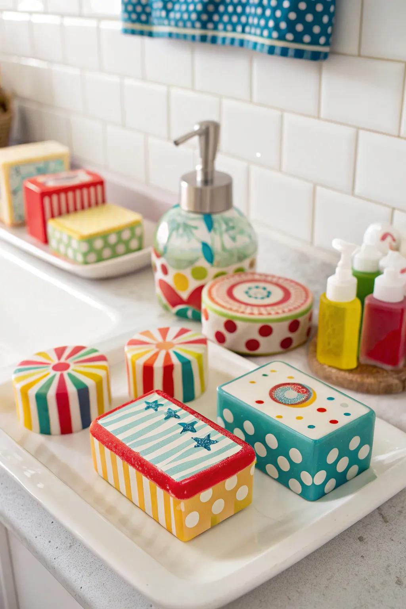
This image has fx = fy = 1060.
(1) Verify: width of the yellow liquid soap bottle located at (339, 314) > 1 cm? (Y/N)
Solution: Y
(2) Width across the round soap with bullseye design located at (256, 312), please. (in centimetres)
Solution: ~9.3 cm
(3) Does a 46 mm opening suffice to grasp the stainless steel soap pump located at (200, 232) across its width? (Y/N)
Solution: N
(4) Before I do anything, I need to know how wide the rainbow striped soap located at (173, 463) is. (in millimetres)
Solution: ~70 mm
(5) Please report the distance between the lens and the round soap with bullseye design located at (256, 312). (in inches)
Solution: ~32.3 in
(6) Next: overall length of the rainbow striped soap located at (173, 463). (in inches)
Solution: ~4.3 in
